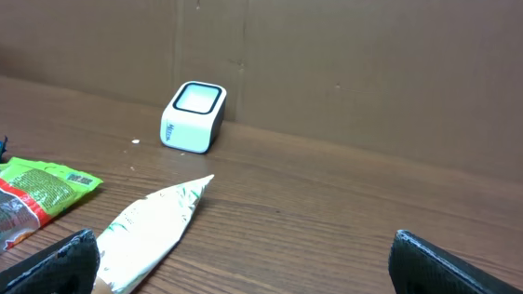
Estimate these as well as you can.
**Question:** Give me the fingertip distance to the white tube. I need it in cm.
**Answer:** ~23.0 centimetres

**Question:** What's the forward offset of the green packet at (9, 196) from the fingertips along the tool axis (cm)?
**Answer:** ~19.0 centimetres

**Question:** How far is the green packet laterally from where the fingertips are (cm)?
**Answer:** left 25.0 centimetres

